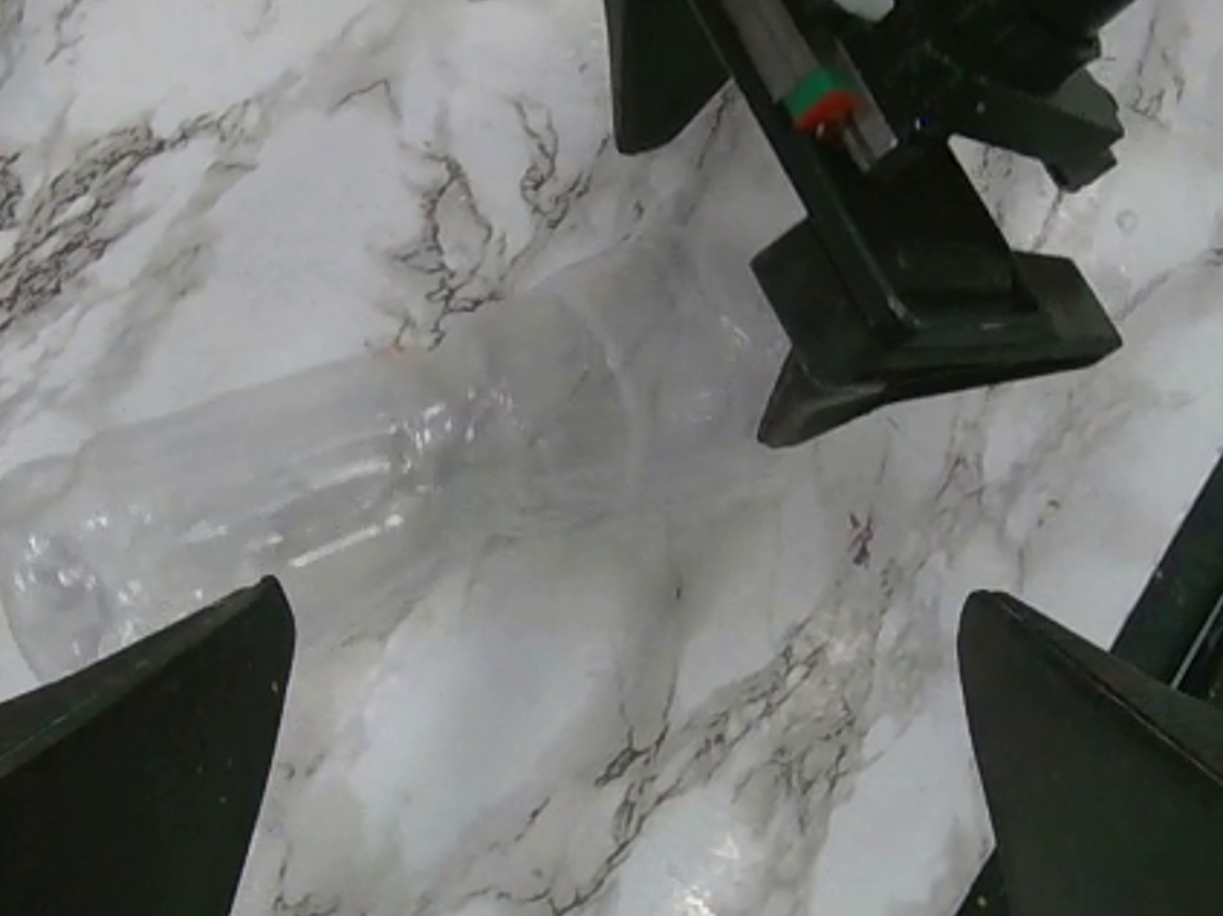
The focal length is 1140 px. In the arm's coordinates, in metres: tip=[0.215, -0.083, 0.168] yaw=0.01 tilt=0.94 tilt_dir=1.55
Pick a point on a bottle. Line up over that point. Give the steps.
Bottle: at (602, 391)
Going straight down, the gripper lands at: (624, 583)
Offset right in the image: about -0.006 m
Offset up in the image: about 0.051 m
Image right, in the arm's axes = (cos(yaw), sin(yaw)) = (cos(0.01), sin(0.01)) = (1.000, 0.010)
Image up, in the arm's axes = (-sin(yaw), cos(yaw)) = (-0.010, 1.000)
Move = offset right * image right + offset up * image up = -0.006 * (1.000, 0.010) + 0.051 * (-0.010, 1.000) = (-0.007, 0.051) m
Goal = tip + move = (0.215, -0.083) + (-0.007, 0.051) = (0.208, -0.032) m
Length of the move = sqrt((-0.007)^2 + 0.051^2) = 0.051 m
Lined up already (within 0.02 m)? 0.051 >= 0.02, so no
